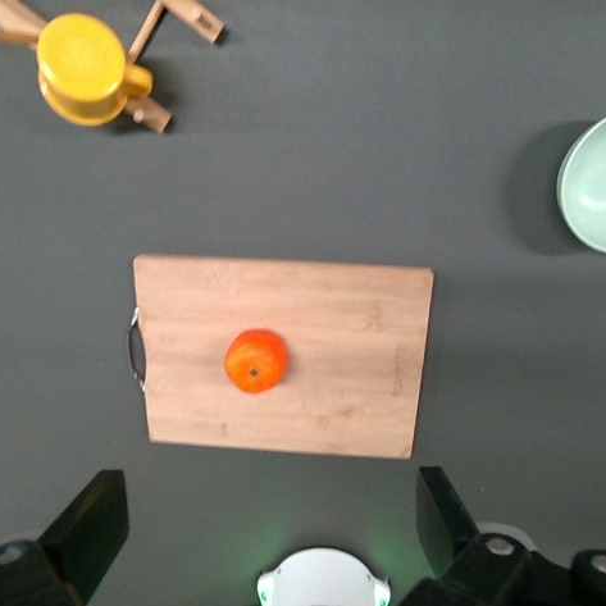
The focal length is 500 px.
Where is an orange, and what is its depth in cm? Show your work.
Location: (256, 358)
Endpoints: (224, 361), (287, 361)
Span in the image = 287 - 224 = 63 px
Real span: about 6.8 cm
Depth = focal length * real span / span in the image = 500 * 6.8 / 63 = 54.0 cm
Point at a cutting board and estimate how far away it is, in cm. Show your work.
Location: (350, 320)
Endpoints: (146, 349), (422, 363)
Span in the image = sqrt((422 - 146)^2 + (363 - 349)^2) = 276 px
Real span: about 32.6 cm
Depth = focal length * real span / span in the image = 500 * 32.6 / 276 = 59.1 cm
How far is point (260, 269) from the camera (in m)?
0.549
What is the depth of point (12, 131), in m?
0.529
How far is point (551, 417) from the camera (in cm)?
59.6
